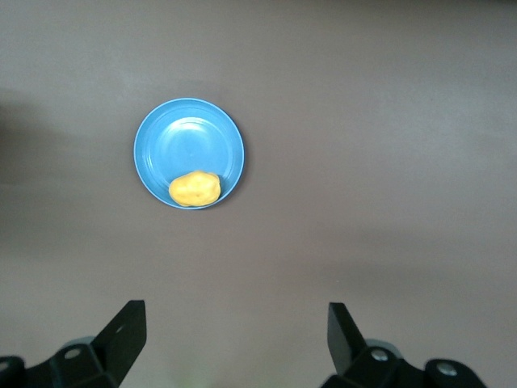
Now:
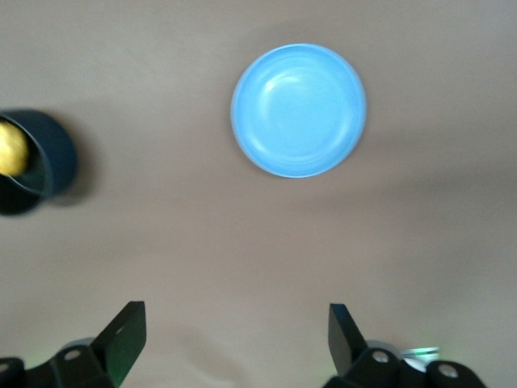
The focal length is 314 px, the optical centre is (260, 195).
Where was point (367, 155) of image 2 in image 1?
[242, 205]
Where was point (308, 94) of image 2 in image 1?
[203, 142]
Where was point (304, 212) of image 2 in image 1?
[180, 241]
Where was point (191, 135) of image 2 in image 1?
[97, 147]
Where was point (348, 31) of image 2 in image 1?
[245, 103]
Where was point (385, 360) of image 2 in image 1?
on the gripper
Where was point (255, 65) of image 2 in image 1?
[165, 106]
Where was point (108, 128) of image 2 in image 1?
[23, 121]
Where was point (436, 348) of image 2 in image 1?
out of view
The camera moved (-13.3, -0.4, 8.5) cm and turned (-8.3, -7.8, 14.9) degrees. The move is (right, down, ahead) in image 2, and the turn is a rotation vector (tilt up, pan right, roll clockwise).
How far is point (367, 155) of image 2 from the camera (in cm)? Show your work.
Match in image 1: (242, 205)
Lens distortion: small
With the camera's turn undone = (242, 205) rotated by (8.3, 7.8, -14.9) degrees = (282, 159)
Disparity in x = 282 - 367 = -85 px
Pixels from centre = 282 - 260 = 22 px
Depth = (focal length * move right - pixels from centre * move ahead) / disparity = (314 * (-13.3) - 22 * 8.5) / (-85) = (-4176.2 - 187) / (-85) = -4363.2 / (-85) = 51.3 cm
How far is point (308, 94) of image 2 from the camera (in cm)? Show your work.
Match in image 1: (203, 142)
Lens distortion: small
With the camera's turn undone = (203, 142) rotated by (8.3, 7.8, -14.9) degrees = (227, 107)
Disparity in x = 227 - 308 = -81 px
Pixels from centre = 227 - 260 = -33 px
Depth = (focal length * move right - pixels from centre * move ahead) / disparity = (314 * (-13.3) - (-33) * 8.5) / (-81) = (-4176.2 - (-280.5)) / (-81) = -3895.7 / (-81) = 48.1 cm
